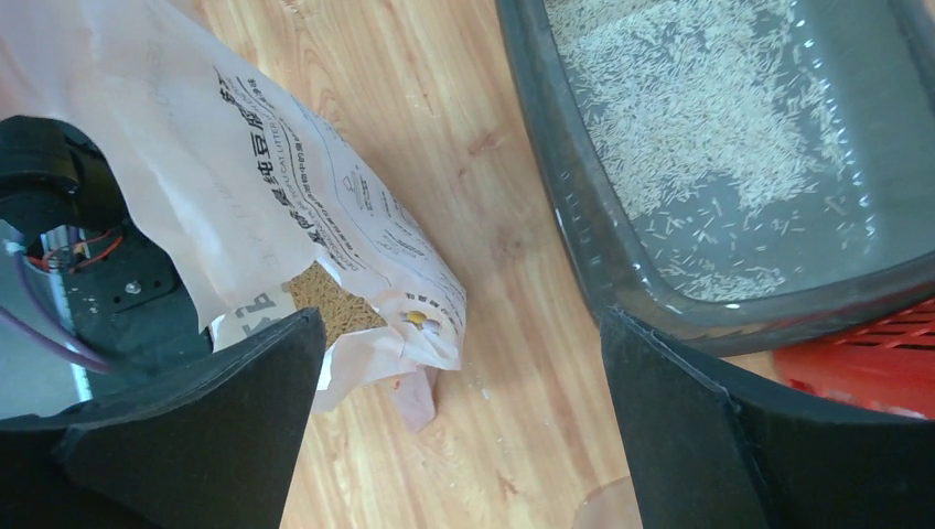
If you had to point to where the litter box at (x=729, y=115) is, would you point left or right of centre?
Right.
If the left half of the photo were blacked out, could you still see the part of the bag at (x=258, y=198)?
No.
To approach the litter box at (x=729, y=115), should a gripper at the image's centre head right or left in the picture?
Right.
